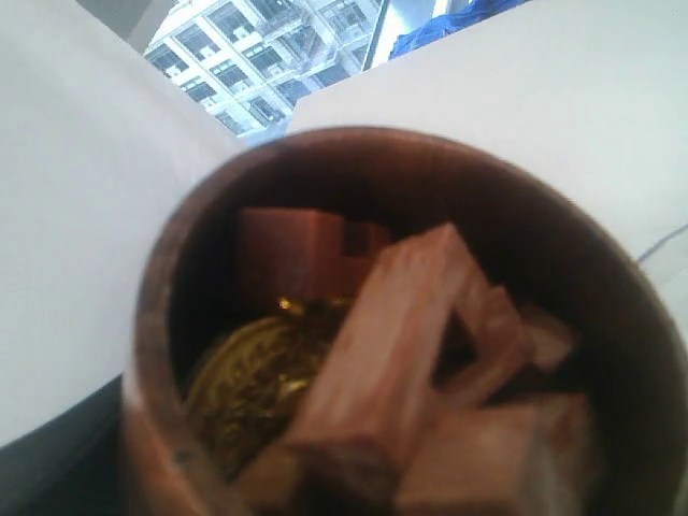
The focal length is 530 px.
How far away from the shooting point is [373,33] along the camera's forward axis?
206.8 centimetres

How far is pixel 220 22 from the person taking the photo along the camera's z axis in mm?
2750

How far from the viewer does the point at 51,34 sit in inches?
19.97

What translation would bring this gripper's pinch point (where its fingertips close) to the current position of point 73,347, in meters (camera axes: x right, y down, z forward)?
(-0.245, 0.071, 0.364)

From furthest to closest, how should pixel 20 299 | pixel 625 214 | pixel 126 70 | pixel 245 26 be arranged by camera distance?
pixel 245 26
pixel 126 70
pixel 20 299
pixel 625 214

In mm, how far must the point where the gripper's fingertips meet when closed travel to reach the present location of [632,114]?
314

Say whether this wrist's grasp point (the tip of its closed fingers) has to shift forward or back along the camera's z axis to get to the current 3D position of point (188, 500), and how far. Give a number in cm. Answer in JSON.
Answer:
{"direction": "back", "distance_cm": 6.2}

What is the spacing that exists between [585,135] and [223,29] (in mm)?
2740

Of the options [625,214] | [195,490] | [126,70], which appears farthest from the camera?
[126,70]

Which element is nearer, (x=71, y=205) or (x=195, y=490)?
(x=195, y=490)

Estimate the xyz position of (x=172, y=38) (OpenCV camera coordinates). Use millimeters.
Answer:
(-871, -1001, 2724)

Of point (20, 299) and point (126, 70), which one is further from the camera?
point (126, 70)

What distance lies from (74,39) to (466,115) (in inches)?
15.18

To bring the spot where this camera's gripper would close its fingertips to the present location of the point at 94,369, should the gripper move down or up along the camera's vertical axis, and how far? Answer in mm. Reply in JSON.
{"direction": "down", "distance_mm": 93}

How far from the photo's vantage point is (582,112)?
372 millimetres

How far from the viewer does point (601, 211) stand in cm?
32.2

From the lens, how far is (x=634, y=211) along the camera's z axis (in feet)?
1.016

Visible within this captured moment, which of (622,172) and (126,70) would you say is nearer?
(622,172)

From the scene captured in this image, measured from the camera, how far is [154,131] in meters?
0.582

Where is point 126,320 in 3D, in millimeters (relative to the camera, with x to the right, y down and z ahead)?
(-214, 86, 525)

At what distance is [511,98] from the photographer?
1.390 ft

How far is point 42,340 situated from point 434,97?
40.9 cm

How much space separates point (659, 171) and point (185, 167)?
1.541ft

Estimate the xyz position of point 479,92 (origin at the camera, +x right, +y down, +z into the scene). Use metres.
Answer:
(0.116, -0.120, 0.451)

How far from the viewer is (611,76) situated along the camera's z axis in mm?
375

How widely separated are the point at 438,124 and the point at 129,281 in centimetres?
33.7

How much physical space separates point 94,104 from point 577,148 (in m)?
0.448
